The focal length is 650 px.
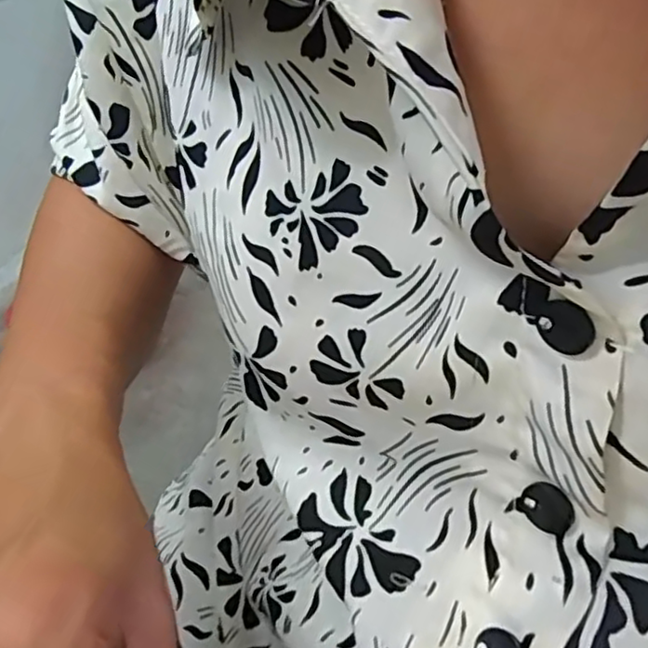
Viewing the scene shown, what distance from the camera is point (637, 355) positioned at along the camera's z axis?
0.141 m

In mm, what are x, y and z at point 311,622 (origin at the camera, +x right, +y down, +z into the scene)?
(-6, 102, 244)

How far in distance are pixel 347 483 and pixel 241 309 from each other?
0.066 meters

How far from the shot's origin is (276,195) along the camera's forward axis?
0.186 m

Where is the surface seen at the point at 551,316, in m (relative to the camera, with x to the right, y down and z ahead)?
(0.049, -0.003, 0.149)

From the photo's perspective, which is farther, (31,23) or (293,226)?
(31,23)

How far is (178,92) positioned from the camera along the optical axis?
203mm

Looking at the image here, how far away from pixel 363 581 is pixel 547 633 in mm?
50

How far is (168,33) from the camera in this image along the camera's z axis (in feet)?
0.641

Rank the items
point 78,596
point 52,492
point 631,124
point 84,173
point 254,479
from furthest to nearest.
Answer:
1. point 254,479
2. point 84,173
3. point 52,492
4. point 78,596
5. point 631,124

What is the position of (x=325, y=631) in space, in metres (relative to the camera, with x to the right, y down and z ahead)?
(-0.001, 0.101, 0.236)

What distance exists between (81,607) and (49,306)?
14.9 centimetres

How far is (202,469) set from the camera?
15.43 inches

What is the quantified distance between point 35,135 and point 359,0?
6.056 feet

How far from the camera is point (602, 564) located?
0.169 m

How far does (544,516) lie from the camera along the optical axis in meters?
0.173

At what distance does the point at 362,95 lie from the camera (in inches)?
6.52

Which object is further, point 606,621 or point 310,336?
point 310,336

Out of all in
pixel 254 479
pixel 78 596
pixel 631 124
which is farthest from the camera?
pixel 254 479

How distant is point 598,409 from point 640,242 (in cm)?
3.6

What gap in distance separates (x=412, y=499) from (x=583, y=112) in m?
0.122

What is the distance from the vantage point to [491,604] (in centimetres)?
18.4

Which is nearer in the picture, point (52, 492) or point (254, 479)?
point (52, 492)
